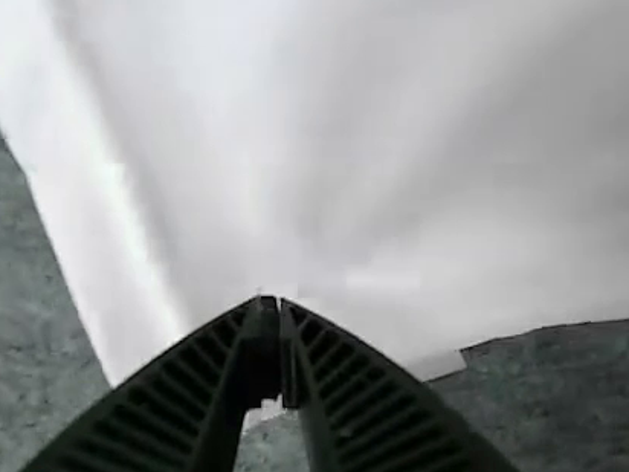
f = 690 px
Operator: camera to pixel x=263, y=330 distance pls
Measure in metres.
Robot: 0.120 m
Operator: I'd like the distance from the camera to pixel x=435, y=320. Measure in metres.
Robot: 0.150 m
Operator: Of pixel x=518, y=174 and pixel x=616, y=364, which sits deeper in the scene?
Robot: Pixel x=616, y=364
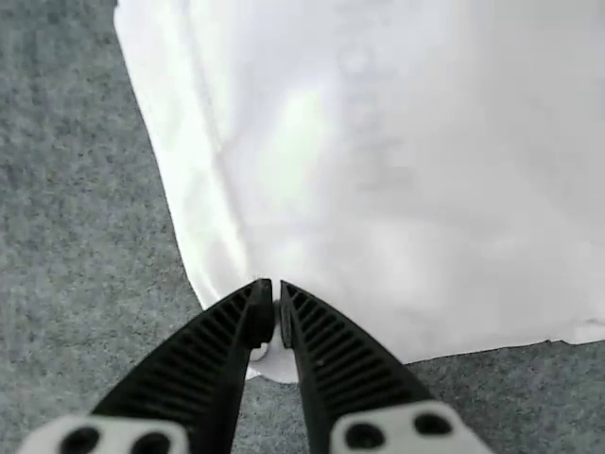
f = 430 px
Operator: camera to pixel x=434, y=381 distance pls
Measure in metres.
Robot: 0.189 m
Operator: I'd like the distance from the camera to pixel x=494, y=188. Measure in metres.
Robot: 0.163 m
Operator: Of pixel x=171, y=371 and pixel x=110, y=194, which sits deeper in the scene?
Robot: Pixel x=110, y=194
